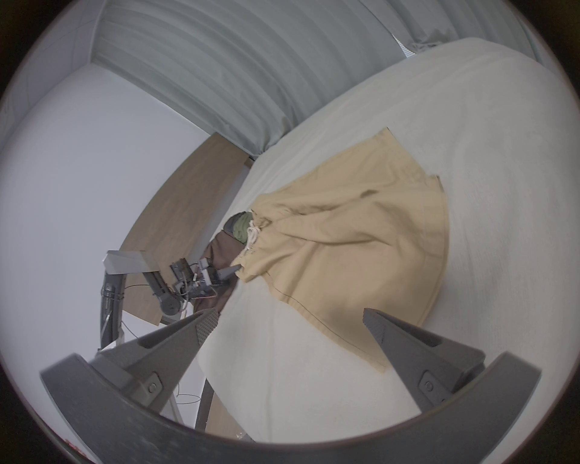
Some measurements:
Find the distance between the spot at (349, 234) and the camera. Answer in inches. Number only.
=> 8.1
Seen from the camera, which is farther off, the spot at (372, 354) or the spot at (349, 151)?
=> spot at (349, 151)
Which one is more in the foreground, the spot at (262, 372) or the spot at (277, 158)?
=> spot at (262, 372)
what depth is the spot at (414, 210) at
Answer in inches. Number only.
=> 5.1
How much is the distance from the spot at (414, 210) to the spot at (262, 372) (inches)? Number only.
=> 12.6
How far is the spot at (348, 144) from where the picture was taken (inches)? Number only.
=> 14.8
